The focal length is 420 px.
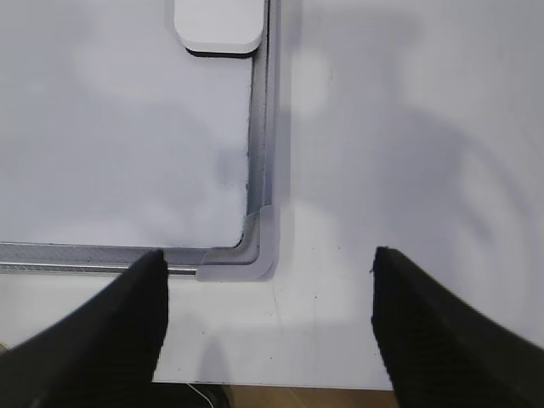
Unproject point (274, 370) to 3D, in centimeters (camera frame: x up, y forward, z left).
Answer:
(-11.3, 26.1, -0.1)

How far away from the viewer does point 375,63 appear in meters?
0.329

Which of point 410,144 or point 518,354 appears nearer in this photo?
point 518,354

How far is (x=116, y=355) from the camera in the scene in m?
0.082

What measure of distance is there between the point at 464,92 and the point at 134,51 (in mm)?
254

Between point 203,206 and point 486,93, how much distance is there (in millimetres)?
233

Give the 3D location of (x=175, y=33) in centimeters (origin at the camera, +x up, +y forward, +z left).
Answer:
(11.9, 32.3, 7.6)

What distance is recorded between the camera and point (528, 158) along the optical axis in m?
0.312

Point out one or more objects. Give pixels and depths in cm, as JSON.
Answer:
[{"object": "eraser", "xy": [219, 25], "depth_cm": 29.7}]

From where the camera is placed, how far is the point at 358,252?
28.5 centimetres

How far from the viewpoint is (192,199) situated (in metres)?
0.283

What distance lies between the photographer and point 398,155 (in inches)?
12.11

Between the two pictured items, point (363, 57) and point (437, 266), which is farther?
point (363, 57)

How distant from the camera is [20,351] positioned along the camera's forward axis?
70mm

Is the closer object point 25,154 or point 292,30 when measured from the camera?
point 25,154

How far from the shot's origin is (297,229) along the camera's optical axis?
288 millimetres

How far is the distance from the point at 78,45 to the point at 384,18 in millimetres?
240

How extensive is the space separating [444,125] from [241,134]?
0.153 metres
